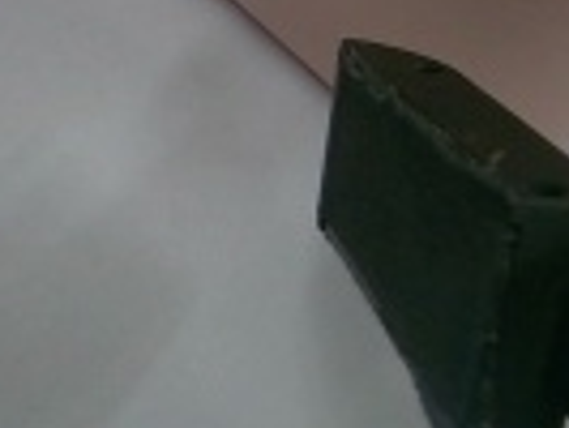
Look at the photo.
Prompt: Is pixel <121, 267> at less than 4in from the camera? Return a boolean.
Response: False

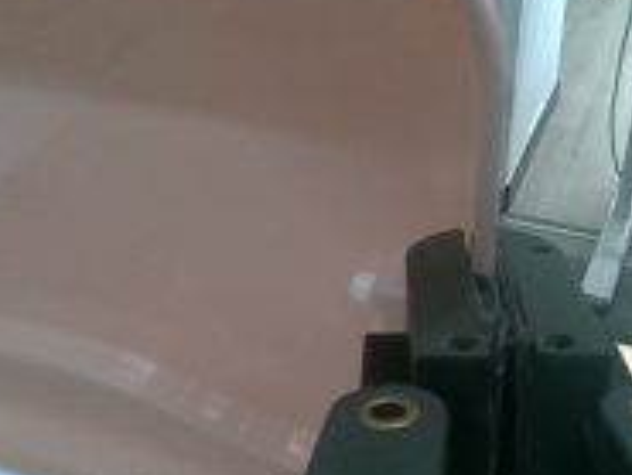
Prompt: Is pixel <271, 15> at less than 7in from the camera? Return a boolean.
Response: True

